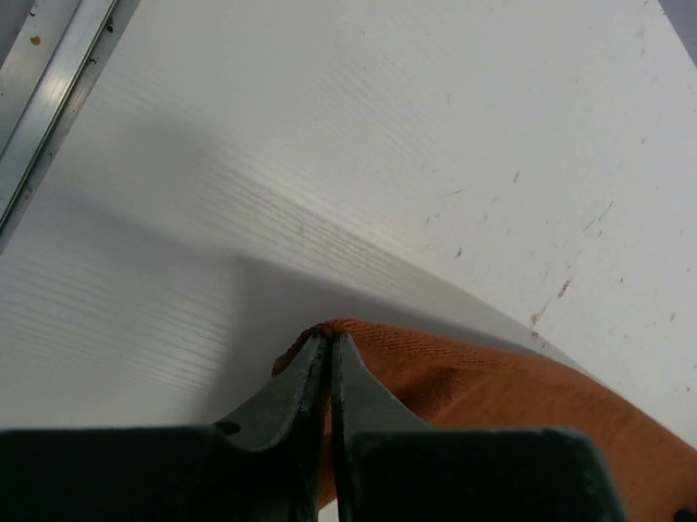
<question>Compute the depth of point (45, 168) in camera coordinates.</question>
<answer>About 16.4 centimeters</answer>
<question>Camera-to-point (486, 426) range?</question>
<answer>About 30.4 centimeters</answer>
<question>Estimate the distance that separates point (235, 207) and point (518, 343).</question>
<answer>About 22.1 centimeters</answer>
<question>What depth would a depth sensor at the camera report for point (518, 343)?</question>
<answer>About 30.5 centimeters</answer>
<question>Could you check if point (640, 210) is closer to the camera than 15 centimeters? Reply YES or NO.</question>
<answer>NO</answer>
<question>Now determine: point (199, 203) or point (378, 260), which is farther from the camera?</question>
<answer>Point (378, 260)</answer>
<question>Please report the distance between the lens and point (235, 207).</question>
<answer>About 19.8 centimeters</answer>
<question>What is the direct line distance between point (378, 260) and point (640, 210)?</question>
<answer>About 23.6 centimeters</answer>
